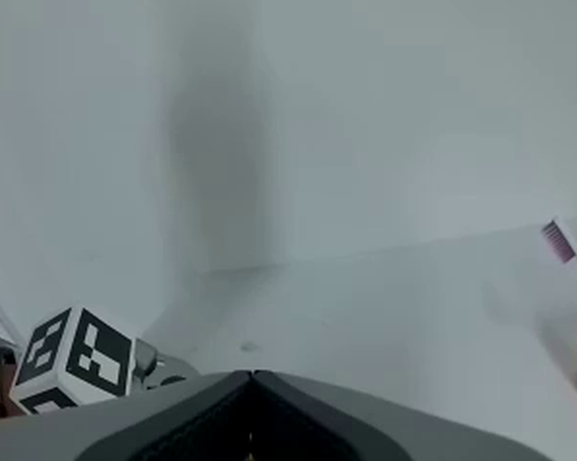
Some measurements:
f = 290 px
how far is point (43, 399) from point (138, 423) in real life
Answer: around 0.152 m
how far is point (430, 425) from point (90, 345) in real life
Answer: around 0.204 m
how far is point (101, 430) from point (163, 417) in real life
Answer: around 0.017 m
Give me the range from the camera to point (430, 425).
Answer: around 0.067 m
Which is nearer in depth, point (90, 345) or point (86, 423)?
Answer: point (86, 423)
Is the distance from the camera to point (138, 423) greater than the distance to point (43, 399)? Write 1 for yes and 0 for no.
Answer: 0
